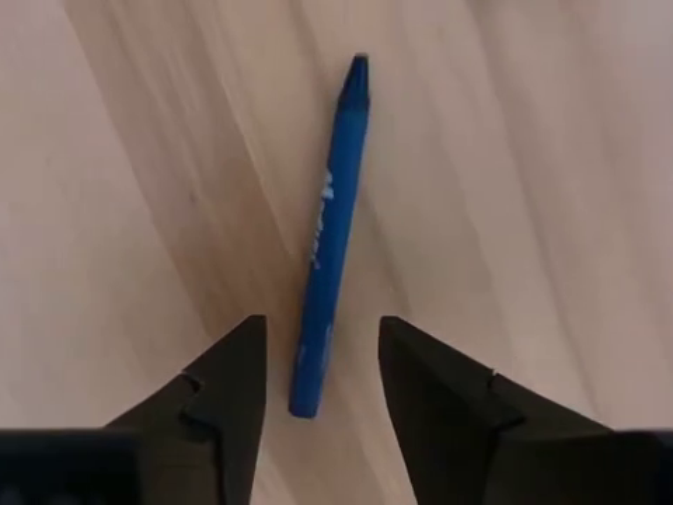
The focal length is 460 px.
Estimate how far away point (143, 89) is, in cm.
10.7
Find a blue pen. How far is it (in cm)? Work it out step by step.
Position in the image: (352, 111)
Opposite edges: (301, 415), (362, 54)
Span in pixels = sqrt((362 - 301)^2 + (415 - 54)^2) = 366 px
Physical span: about 8.9 cm
Distance = focal length * physical span / span in pixels = 460 * 8.9 / 366 = 11.2 cm
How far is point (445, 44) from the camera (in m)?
0.108
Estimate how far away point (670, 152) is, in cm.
11.3
